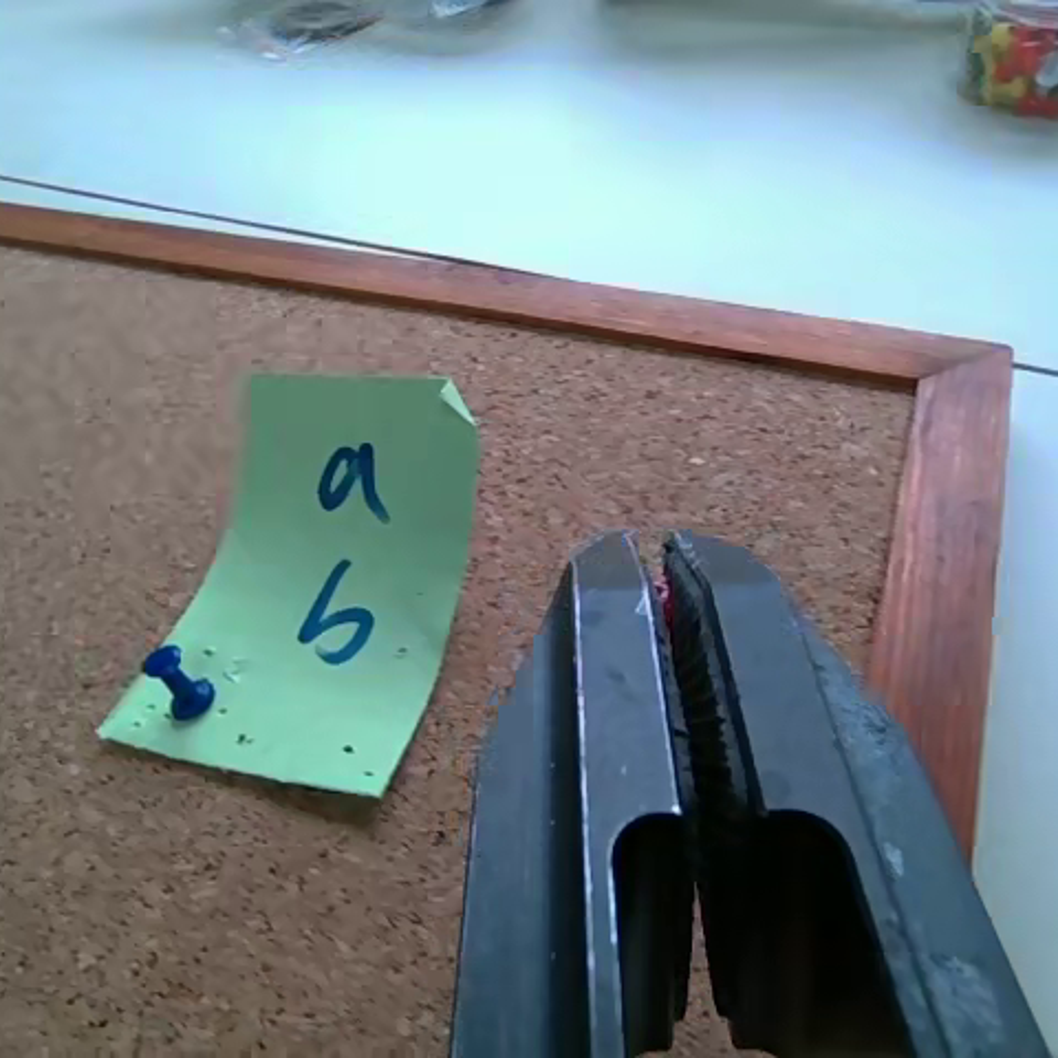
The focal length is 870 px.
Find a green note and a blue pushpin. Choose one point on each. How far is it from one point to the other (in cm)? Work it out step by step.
Green note: pixel (309, 583), depth ≈ 15.5 cm
Blue pushpin: pixel (173, 682), depth ≈ 13.7 cm
Gap across the image ≈ 2.2 cm
Depth gap = 15.5 − 13.7 = 1.8 cm
Straight-line distance = √(gap across the image² + depth gap²) = √(2.2² + 1.8²) = 2.8 cm
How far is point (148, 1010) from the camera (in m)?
0.111
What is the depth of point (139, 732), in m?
0.139
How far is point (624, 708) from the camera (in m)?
0.068
